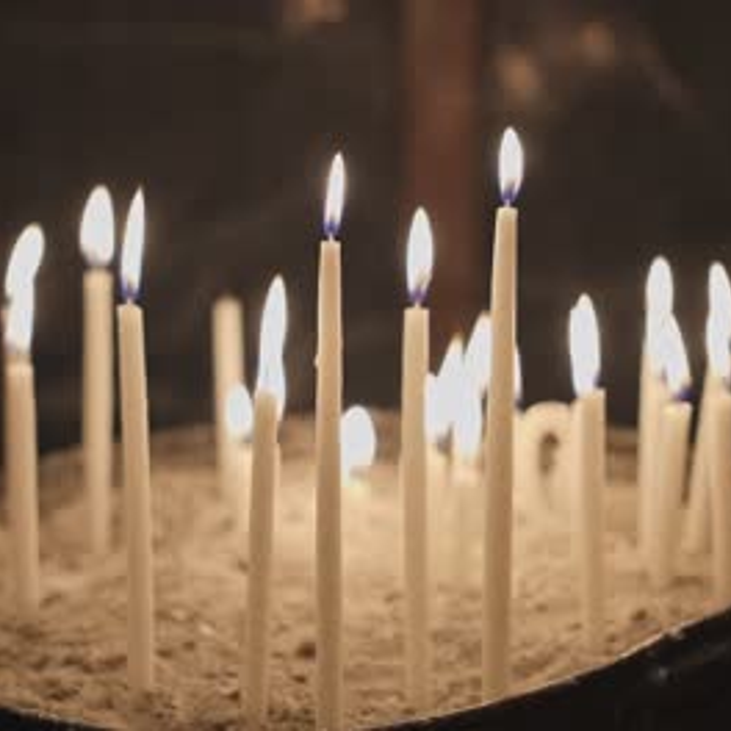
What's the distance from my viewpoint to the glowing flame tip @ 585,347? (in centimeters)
89.1
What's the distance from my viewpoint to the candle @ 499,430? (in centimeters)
79.7
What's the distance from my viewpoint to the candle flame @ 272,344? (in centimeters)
81.0
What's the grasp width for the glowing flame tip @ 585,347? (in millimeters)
10
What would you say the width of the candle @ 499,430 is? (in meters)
0.008
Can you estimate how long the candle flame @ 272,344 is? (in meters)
0.045
